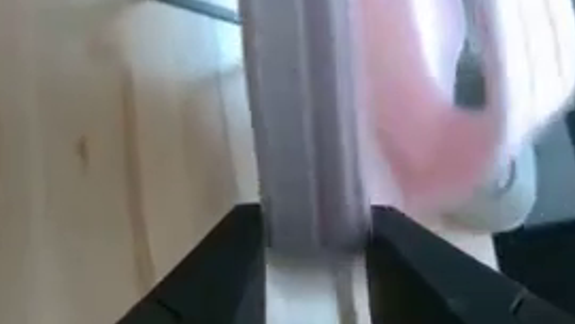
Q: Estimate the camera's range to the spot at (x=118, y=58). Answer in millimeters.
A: I'd estimate 504mm.
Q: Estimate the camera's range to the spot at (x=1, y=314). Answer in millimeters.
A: I'd estimate 395mm.
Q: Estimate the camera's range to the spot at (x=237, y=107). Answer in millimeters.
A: I'd estimate 594mm.
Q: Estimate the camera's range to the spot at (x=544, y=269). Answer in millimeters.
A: I'd estimate 2709mm.
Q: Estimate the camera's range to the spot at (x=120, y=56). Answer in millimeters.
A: I'd estimate 507mm.
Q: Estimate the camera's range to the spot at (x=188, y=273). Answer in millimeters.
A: I'd estimate 81mm.
